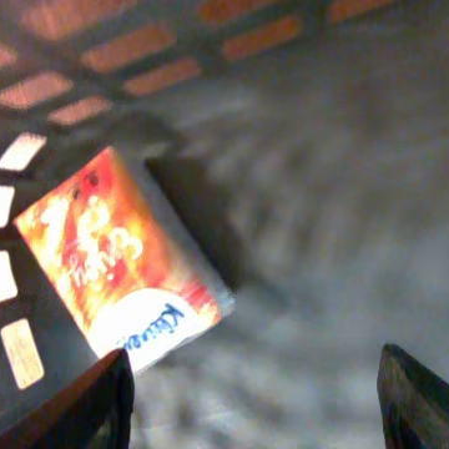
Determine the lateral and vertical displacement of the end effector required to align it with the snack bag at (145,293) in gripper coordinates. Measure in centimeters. It's 5.1 cm left and 3.8 cm down in the gripper's frame.
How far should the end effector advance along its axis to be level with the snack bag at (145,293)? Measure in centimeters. The snack bag at (145,293): 8.2 cm.
